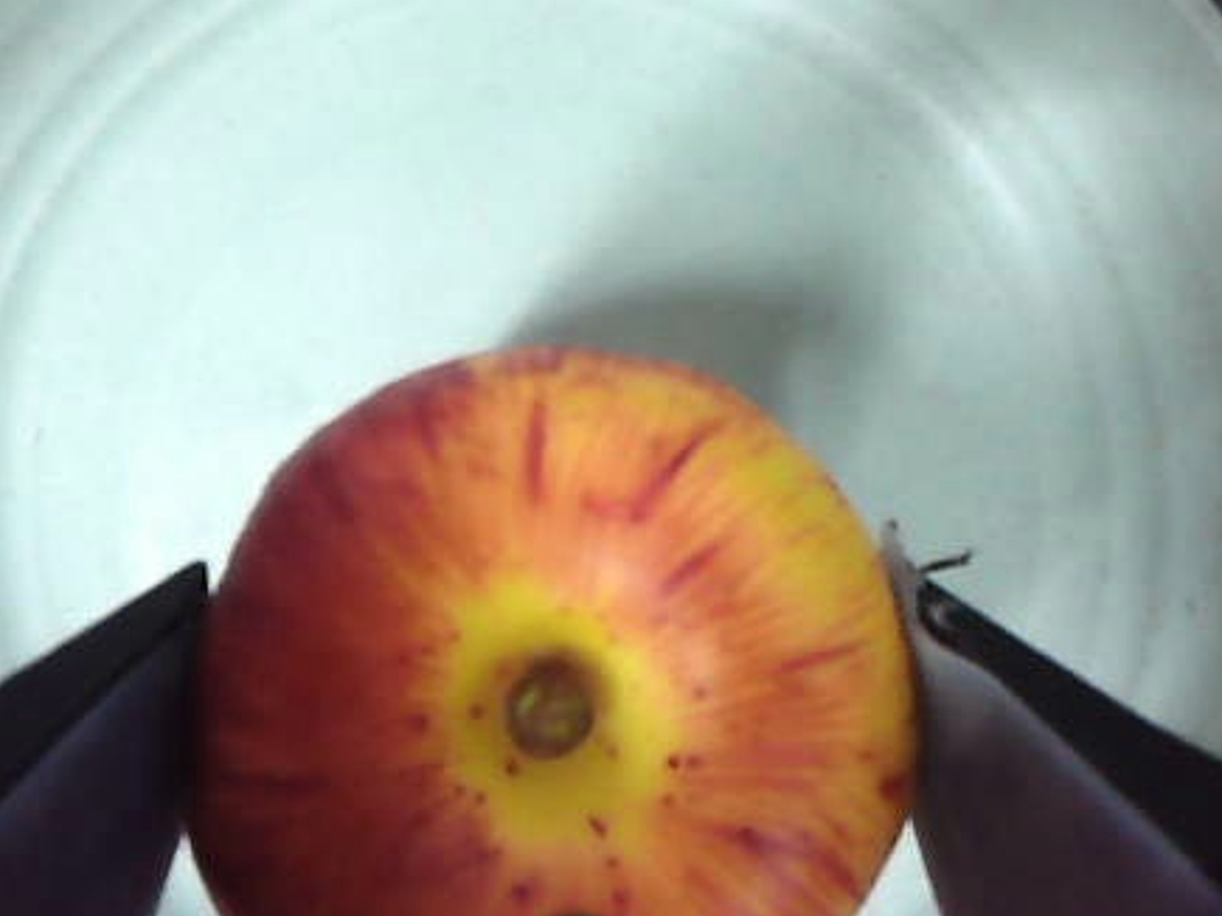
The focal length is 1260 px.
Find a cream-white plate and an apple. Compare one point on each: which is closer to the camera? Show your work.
Cream-white plate: pixel (400, 29), depth: about 16.8 cm
Apple: pixel (554, 653), depth: about 10.3 cm
Comparison: 10.3 < 16.8
Closer: apple
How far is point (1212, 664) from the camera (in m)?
0.15
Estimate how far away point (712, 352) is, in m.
0.17
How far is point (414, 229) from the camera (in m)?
0.17
